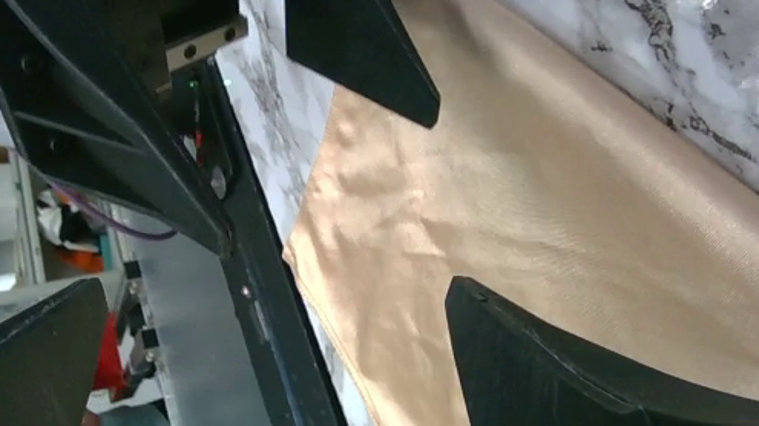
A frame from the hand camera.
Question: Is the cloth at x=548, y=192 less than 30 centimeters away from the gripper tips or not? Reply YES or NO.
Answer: YES.

